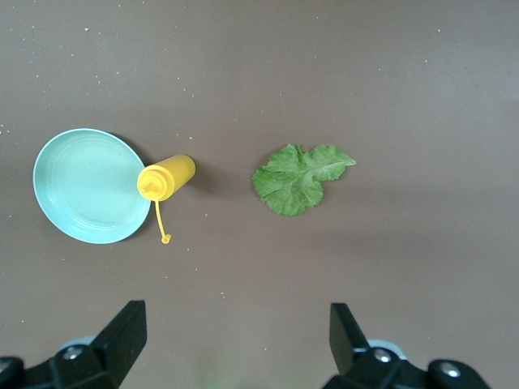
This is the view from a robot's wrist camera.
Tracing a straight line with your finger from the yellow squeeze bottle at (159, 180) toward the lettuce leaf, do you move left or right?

Right.

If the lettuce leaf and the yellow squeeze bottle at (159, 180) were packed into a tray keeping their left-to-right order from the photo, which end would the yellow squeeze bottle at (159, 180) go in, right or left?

Left.

